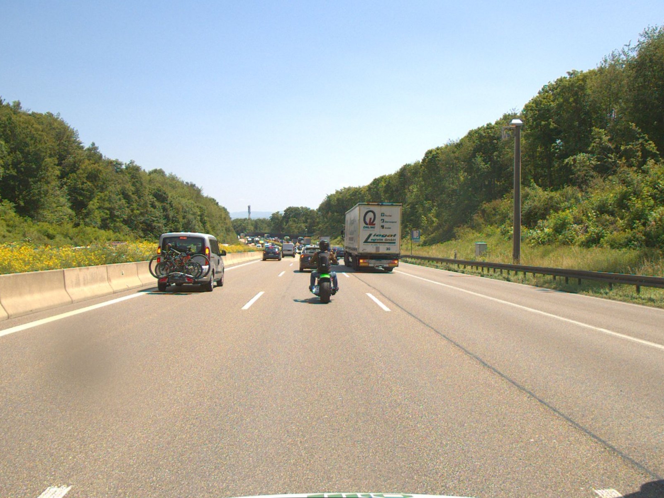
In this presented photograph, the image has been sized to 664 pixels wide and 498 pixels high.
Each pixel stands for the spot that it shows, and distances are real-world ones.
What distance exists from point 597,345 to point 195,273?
510 inches

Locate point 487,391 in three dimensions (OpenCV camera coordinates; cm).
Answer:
(164, 144, 710)

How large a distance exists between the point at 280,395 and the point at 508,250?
39.8 metres

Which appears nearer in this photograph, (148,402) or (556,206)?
(148,402)

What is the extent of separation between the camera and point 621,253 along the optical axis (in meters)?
29.6

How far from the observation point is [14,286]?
1375 centimetres

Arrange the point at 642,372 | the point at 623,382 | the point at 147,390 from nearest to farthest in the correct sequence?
the point at 147,390 < the point at 623,382 < the point at 642,372

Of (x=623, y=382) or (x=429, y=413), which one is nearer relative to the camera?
(x=429, y=413)

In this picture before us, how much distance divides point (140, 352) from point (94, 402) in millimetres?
3068

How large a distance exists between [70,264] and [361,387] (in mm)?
13108

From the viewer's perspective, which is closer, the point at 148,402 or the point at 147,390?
the point at 148,402

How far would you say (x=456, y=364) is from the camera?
28.6ft

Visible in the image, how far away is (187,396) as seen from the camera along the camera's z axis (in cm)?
676

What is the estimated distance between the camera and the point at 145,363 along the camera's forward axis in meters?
8.58

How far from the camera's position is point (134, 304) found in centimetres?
1694

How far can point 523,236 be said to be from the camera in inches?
1860

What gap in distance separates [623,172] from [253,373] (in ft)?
119

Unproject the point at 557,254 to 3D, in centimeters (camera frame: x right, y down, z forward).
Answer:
(1215, 27, 3635)

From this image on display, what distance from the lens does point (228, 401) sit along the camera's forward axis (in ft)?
21.4

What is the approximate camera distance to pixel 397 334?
38.4 feet

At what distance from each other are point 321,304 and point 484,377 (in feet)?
31.8

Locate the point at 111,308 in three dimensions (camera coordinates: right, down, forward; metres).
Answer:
(-5.17, 1.34, 15.63)

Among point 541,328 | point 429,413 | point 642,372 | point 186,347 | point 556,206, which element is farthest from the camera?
point 556,206
